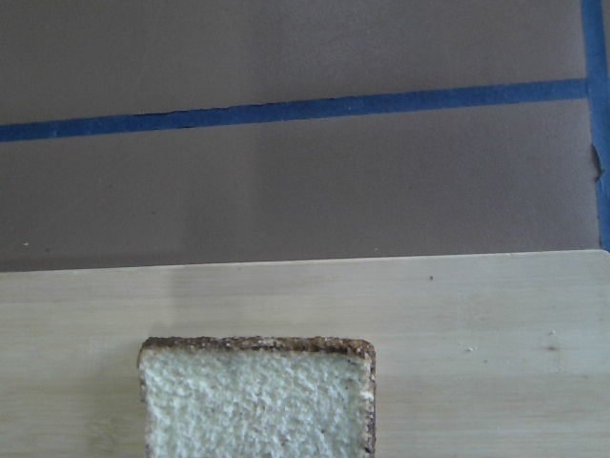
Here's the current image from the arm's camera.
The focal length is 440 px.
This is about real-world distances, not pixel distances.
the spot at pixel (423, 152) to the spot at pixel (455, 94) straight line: 3 cm
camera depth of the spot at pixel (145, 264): 24 cm
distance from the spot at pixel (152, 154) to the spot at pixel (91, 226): 5 cm
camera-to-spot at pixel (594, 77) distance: 22 cm
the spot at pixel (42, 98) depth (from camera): 25 cm
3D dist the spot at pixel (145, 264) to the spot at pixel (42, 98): 11 cm
